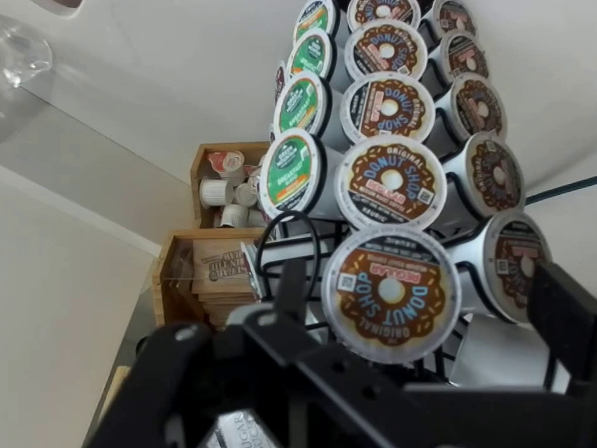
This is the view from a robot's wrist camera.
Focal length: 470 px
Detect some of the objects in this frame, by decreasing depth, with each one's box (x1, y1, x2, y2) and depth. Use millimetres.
1. white creamer cup: [220, 204, 249, 228]; 540 mm
2. wooden box: [190, 141, 270, 228]; 527 mm
3. white creamer cup: [199, 178, 234, 208]; 526 mm
4. wooden box: [152, 229, 263, 328]; 439 mm
5. white creamer cup: [334, 135, 447, 230]; 213 mm
6. white creamer cup: [442, 210, 551, 324]; 204 mm

